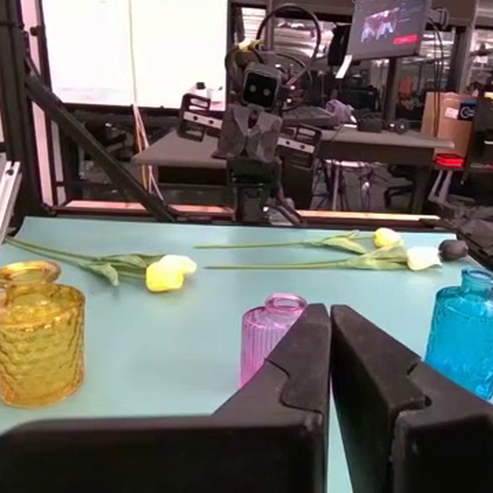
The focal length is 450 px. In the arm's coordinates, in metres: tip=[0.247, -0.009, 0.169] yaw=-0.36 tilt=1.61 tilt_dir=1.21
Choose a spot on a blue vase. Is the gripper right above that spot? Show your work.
Blue vase: pixel (473, 315)
Spot straight below the gripper: below the image
Offset right in the image ≈ 0.141 m
Offset up in the image ≈ 0.223 m
Image right, in the arm's axes = (cos(yaw), sin(yaw)) = (cos(-0.36), sin(-0.36)) = (0.936, -0.352)
Image up, in the arm's axes = (-sin(yaw), cos(yaw)) = (0.352, 0.936)
Move = offset right × image right + offset up × image up = 0.141 × (0.936, -0.352) + 0.223 × (0.352, 0.936) = (0.210, 0.159) m
Target = tip + move = (0.247, -0.009) + (0.210, 0.159) = (0.457, 0.150) m
Length of the move = √(0.210² + 0.159²) = 0.263 m
Lined up (within 0.02 m)? 0.263 ≥ 0.02, so no
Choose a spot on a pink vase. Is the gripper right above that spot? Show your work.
Pink vase: pixel (269, 319)
Spot straight below the gripper: below the image
Offset right in the image ≈ -0.021 m
Offset up in the image ≈ 0.213 m
Image right, in the arm's axes = (cos(yaw), sin(yaw)) = (cos(-0.36), sin(-0.36)) = (0.936, -0.352)
Image up, in the arm's axes = (-sin(yaw), cos(yaw)) = (0.352, 0.936)
Move = offset right × image right + offset up × image up = -0.021 × (0.936, -0.352) + 0.213 × (0.352, 0.936) = (0.055, 0.207) m
Target = tip + move = (0.247, -0.009) + (0.055, 0.207) = (0.302, 0.198) m
Length of the move = √(0.055² + 0.207²) = 0.214 m
Lined up (within 0.02 m)? 0.214 ≥ 0.02, so no
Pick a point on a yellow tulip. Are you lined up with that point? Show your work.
Yellow tulip: pixel (166, 275)
Spot straight below the gripper: below the image
Offset right in the image ≈ -0.148 m
Offset up in the image ≈ 0.382 m
Image right, in the arm's axes = (cos(yaw), sin(yaw)) = (cos(-0.36), sin(-0.36)) = (0.936, -0.352)
Image up, in the arm's axes = (-sin(yaw), cos(yaw)) = (0.352, 0.936)
Move = offset right × image right + offset up × image up = -0.148 × (0.936, -0.352) + 0.382 × (0.352, 0.936) = (-0.004, 0.410) m
Target = tip + move = (0.247, -0.009) + (-0.004, 0.410) = (0.243, 0.401) m
Length of the move = √((-0.004)² + 0.410²) = 0.410 m
Lined up (within 0.02 m)? 0.410 ≥ 0.02, so no
